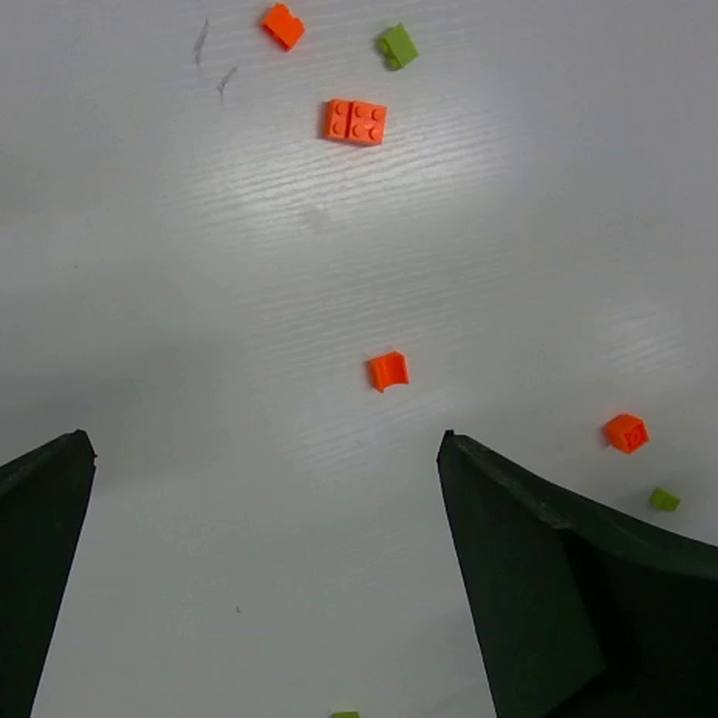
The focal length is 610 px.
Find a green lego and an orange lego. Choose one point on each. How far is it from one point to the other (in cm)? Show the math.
Green lego: at (396, 45), depth ≈ 26.4 cm
Orange lego: at (627, 432), depth ≈ 35.0 cm
Offset in the image plane ≈ 23.3 cm
Depth offset = 35.0 − 26.4 = 8.6 cm
Total distance = √(offset in the image plane² + depth offset²) = √(23.3² + 8.6²) = 24.8 cm
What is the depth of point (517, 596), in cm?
10.1
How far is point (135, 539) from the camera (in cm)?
29.7
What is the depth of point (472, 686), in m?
0.383
